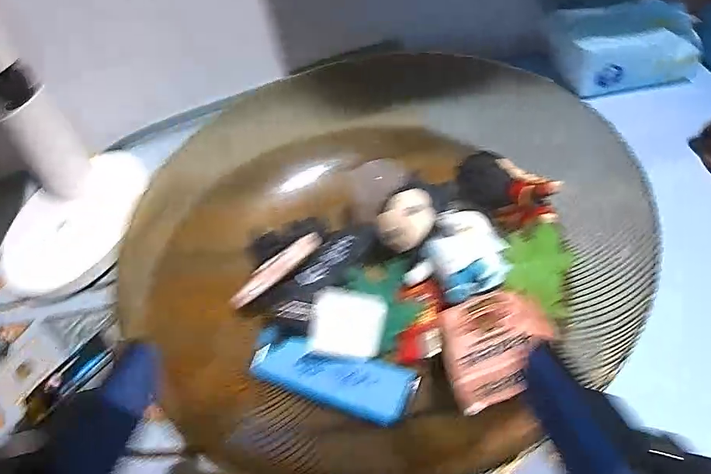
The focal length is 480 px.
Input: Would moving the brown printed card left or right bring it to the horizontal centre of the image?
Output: left
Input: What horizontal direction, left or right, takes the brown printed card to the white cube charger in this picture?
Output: left
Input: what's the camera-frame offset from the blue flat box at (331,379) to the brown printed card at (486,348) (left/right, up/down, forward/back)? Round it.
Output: 7 cm to the right, then 2 cm up, then 2 cm back
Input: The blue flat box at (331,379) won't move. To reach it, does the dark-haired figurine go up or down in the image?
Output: down
